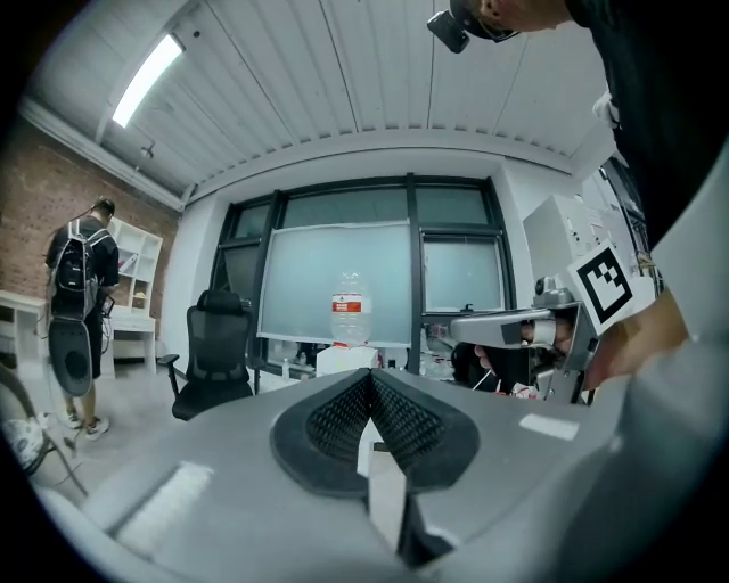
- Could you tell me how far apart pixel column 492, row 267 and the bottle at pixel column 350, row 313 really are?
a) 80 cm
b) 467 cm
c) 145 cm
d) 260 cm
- c
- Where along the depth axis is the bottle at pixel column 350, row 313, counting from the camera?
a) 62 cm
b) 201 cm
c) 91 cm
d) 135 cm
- c
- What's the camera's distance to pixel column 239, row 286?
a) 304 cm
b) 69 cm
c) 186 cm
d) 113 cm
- c
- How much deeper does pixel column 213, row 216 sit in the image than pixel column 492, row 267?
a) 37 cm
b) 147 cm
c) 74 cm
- a
